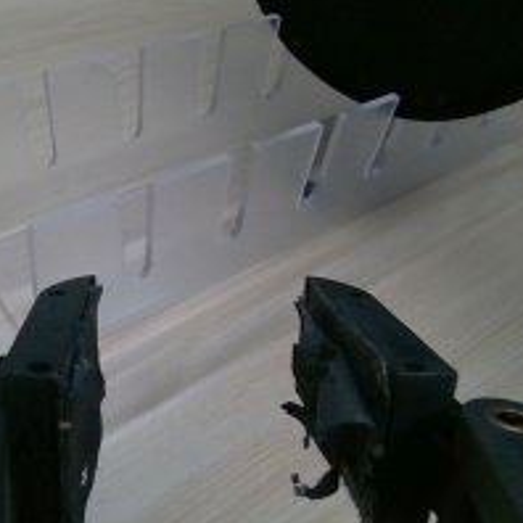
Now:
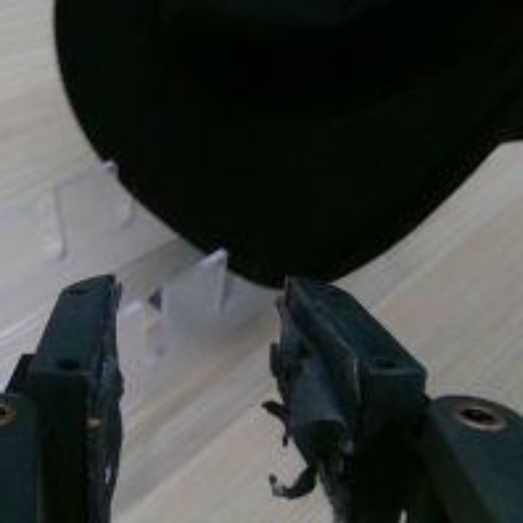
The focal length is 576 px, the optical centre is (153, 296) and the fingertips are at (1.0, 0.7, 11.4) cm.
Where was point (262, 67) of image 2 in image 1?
out of view
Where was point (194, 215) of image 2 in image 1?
[356, 66]
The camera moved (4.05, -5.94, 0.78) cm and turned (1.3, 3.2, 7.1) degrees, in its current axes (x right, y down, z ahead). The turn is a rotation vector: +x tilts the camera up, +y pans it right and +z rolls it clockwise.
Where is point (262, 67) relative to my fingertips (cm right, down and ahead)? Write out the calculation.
Same point in image 1: out of view, so can't triangulate
Depth ≈ 18.0 cm
Right of the camera = (x - centre x) · depth / focal length = (262 - 153) · 18.0 / 576 = 3.4 cm
Down from the camera = (y - centre y) · depth / focal length = (67 - 296) · 18.0 / 576 = -7.2 cm
Offset = (right, down, depth) - fingertips = (3.4, -7.2, 18.0) - (1.0, 0.7, 11.4) = (2.4, -7.9, 6.6) cm
Between the fingers? no
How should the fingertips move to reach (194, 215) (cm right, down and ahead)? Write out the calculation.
Same point in image 1: (356, 66)
Lens distortion: small
With the camera's turn undone = (356, 66) rotated by (-1.3, -3.2, -7.1) degrees = (291, 64)
Disparity in y = 64 - 215 = -151 px
Pixels from centre = 64 - 296 = -232 px
Depth = (focal length · move down - pixels from centre · move ahead) / disparity = (576 · (-5.94) - (-232) · 0.78) / (-151) = (-3421.44 - (-180.96)) / (-151) = -3240.48 / (-151) = 21.5 cm
Right of the camera = (x - centre x) · depth / focal length = (194 - 153) · 21.5 / 576 = 1.5 cm
Down from the camera = (y - centre y) · depth / focal length = (215 - 296) · 21.5 / 576 = -3.0 cm
Offset = (right, down, depth) - fingertips = (1.5, -3.0, 21.5) - (1.0, 0.7, 11.4) = (0.5, -3.7, 10.1) cm
Between the fingers? no
